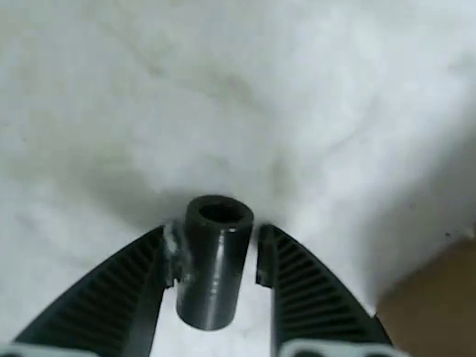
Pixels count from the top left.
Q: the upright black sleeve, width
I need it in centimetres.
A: I'd estimate 1.9 centimetres.
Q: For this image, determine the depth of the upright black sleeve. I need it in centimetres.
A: Roughly 11.6 centimetres.
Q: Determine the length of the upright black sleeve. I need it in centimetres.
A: About 4.0 centimetres.
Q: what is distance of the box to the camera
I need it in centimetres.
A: It's about 11.4 centimetres away.
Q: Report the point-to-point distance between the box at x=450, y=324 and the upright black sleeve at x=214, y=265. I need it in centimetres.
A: Estimated: 6.7 centimetres.
